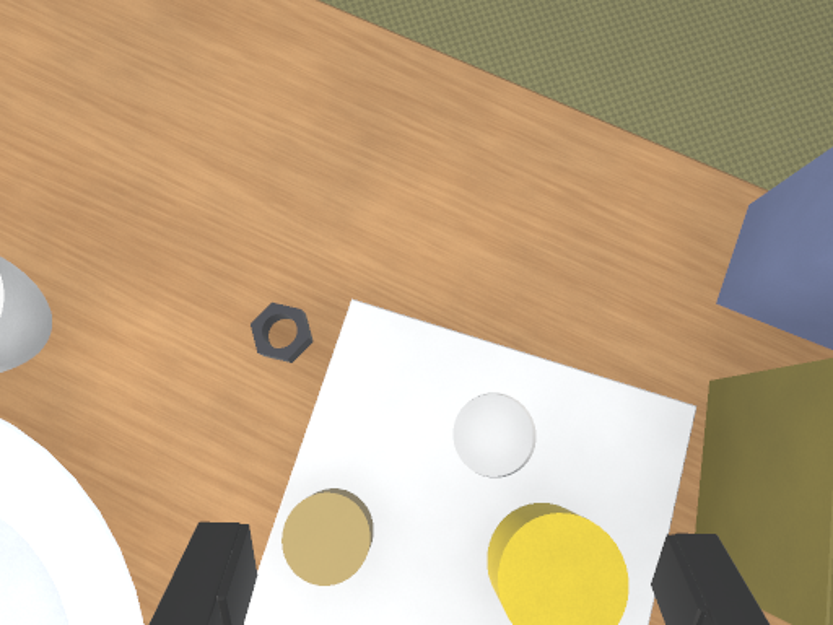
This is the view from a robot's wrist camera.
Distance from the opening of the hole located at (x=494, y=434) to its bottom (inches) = 0.2 inches
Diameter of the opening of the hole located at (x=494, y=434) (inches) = 1.1 inches
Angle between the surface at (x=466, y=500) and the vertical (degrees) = 90°
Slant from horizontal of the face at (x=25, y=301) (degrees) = 85°
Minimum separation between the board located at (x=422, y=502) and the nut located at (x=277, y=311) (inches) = 0.4 inches
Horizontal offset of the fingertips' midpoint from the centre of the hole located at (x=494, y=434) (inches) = 1.3 inches
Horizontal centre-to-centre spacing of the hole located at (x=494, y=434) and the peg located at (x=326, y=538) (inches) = 2.5 inches
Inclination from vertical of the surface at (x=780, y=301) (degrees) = 0°
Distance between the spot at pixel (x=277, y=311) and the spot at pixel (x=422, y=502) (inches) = 3.3 inches
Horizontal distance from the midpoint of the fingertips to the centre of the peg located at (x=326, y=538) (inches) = 1.5 inches
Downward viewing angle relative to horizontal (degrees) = 79°
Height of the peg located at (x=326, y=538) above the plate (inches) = 0.6 inches
